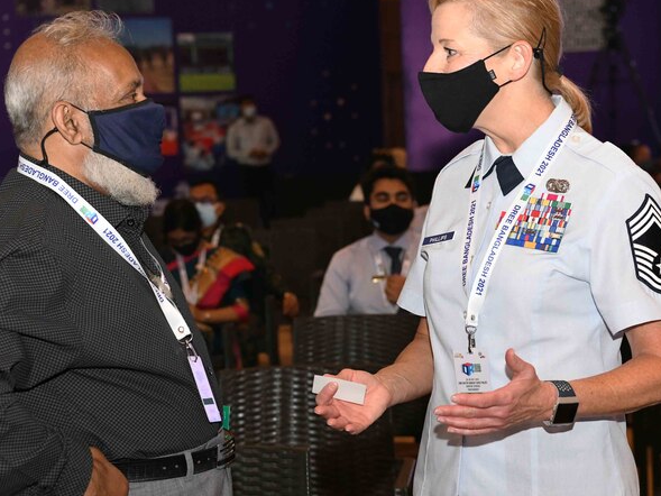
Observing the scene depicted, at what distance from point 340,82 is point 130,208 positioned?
1506 cm

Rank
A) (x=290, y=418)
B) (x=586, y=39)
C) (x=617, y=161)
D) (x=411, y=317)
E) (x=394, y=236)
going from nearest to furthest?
(x=617, y=161), (x=290, y=418), (x=411, y=317), (x=394, y=236), (x=586, y=39)

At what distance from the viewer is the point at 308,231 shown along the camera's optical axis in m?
7.67

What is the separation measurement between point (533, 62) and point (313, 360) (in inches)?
107

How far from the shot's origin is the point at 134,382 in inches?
80.9

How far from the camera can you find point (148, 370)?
2.06m

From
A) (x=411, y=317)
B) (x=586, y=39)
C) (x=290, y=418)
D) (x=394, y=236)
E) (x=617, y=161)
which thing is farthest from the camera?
(x=586, y=39)

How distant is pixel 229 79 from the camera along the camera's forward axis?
52.5 feet

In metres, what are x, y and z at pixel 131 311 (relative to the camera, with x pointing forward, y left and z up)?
(2.06, 0.34, -0.11)

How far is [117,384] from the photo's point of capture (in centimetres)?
205

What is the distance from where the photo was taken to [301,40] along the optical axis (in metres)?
16.7

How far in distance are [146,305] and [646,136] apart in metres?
11.5

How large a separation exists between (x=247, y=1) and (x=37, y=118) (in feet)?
47.5

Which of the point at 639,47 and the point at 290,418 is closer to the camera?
the point at 290,418

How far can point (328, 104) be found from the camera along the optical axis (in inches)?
669

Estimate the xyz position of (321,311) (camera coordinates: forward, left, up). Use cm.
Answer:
(587, 4, -31)

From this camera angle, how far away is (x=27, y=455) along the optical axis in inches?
74.3

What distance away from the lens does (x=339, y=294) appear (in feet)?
19.2

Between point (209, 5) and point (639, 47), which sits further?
point (209, 5)

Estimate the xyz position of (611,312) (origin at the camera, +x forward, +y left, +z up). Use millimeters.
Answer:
(1912, -442, -102)

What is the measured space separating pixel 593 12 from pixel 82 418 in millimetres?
11556

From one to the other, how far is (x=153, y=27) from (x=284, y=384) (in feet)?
41.2

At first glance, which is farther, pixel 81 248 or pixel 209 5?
pixel 209 5
